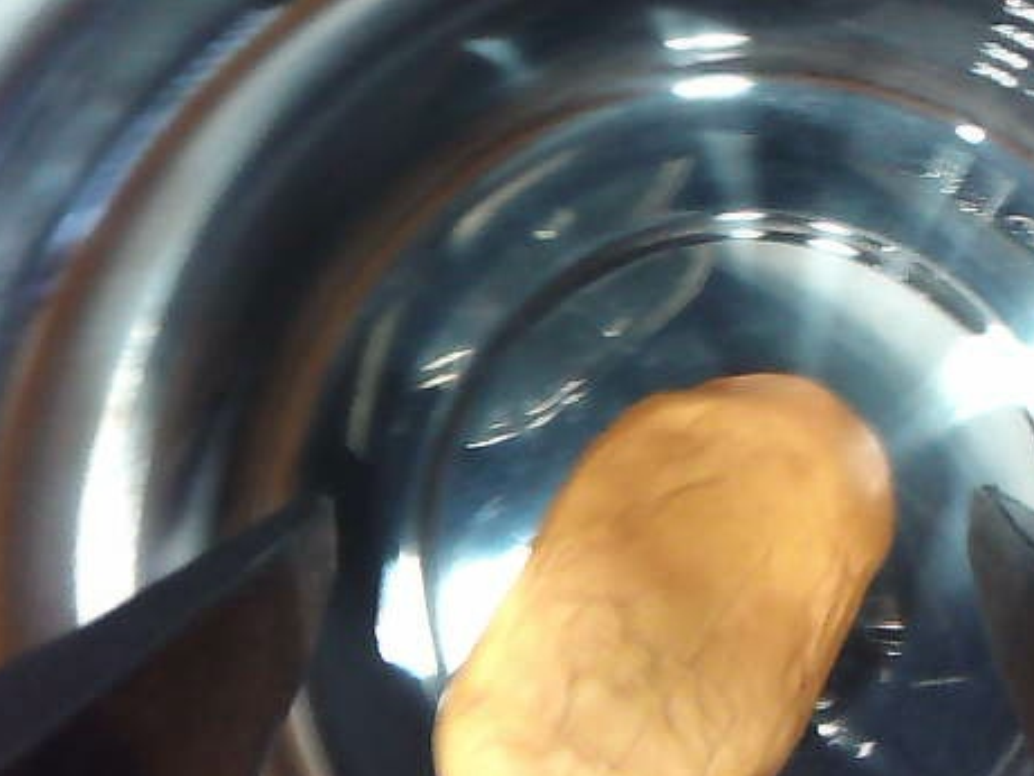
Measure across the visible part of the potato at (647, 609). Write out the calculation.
True span ≈ 4.5 cm
Edges: (534, 545), (813, 704)
Span in the image = √((813 - 534)² + (704 - 545)²) = 321 px
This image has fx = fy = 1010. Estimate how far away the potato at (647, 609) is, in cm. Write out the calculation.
Distance = focal length · true span / span in the image = 1010 · 4.5 / 321 = 14.2 cm
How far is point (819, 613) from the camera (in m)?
0.141
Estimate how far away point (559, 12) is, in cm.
17.3
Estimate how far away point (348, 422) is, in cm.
20.3
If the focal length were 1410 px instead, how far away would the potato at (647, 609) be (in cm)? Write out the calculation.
Distance = focal length · true span / span in the image = 1410 · 4.5 / 321 = 19.8 cm
